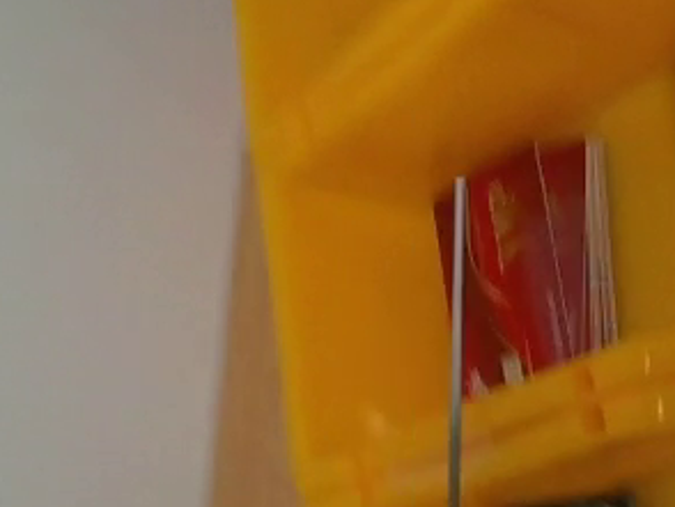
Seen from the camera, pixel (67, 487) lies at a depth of 45.5cm.
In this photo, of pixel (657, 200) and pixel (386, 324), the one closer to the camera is pixel (657, 200).
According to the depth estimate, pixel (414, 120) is 29.5cm from the camera.
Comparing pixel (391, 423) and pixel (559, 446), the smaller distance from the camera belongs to pixel (559, 446).
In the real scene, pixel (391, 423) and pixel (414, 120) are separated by 10.0cm, point to point.
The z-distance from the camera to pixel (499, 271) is 31.2cm.
